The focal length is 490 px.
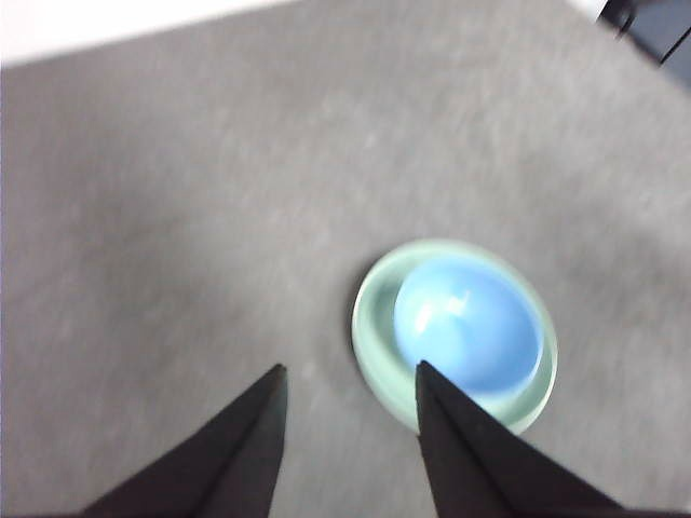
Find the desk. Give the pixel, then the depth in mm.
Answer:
(195, 215), 498 mm

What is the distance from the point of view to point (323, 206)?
0.54 metres

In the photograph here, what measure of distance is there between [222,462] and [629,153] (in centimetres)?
76.0

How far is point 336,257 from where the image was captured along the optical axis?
0.51 metres

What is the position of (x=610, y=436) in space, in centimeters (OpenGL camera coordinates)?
(24.7, -17.0, -47.4)

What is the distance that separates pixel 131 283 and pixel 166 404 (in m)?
0.12

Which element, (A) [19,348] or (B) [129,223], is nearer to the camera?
(A) [19,348]

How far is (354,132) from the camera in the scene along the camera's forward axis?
23.71 inches

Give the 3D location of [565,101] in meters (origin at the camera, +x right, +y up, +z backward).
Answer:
(0.310, 0.232, -0.723)

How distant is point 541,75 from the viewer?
74.4cm

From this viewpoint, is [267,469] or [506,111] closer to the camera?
[267,469]

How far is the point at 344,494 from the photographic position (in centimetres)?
39.8

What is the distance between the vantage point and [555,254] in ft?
1.88

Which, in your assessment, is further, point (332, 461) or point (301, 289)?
point (301, 289)

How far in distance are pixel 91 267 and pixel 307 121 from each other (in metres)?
0.29

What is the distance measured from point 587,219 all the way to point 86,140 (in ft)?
1.91

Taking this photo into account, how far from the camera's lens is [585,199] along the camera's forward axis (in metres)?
0.63

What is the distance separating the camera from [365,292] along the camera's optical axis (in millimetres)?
468
